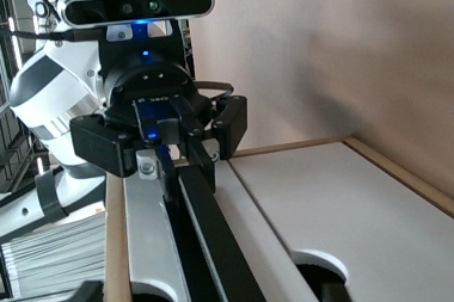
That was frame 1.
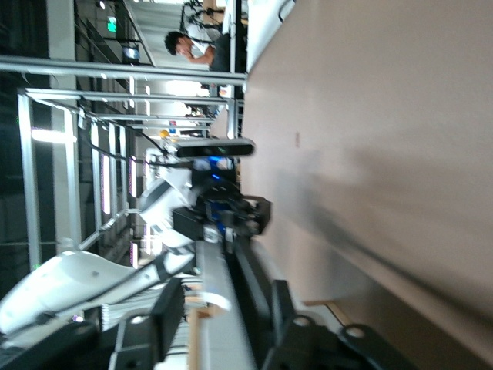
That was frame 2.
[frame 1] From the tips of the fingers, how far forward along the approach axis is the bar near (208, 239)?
1.8 centimetres
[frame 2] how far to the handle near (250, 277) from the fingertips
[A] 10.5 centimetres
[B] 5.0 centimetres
B
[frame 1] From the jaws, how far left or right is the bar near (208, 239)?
left 0.4 centimetres
